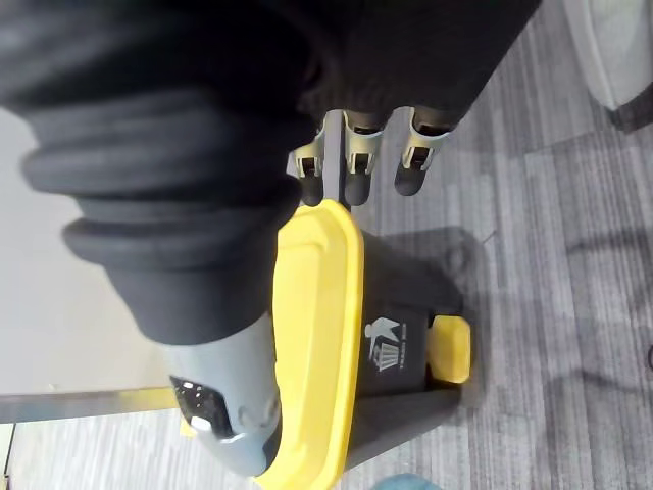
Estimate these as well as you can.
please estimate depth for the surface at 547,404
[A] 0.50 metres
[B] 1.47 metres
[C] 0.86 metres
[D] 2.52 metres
[A] 0.50 metres
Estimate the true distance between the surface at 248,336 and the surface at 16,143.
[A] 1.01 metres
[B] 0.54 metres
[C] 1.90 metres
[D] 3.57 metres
[B] 0.54 metres
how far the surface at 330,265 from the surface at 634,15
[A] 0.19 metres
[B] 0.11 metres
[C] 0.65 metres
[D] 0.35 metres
[D] 0.35 metres
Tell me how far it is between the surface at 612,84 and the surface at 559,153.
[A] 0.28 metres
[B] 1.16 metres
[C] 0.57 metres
[A] 0.28 metres
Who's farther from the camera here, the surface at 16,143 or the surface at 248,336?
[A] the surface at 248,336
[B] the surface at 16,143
[B] the surface at 16,143
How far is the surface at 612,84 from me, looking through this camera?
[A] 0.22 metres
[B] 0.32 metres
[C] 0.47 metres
[B] 0.32 metres
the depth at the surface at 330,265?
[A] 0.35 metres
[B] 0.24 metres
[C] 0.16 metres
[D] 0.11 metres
[A] 0.35 metres
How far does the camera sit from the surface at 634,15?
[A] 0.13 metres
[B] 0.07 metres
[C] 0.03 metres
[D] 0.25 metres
[D] 0.25 metres
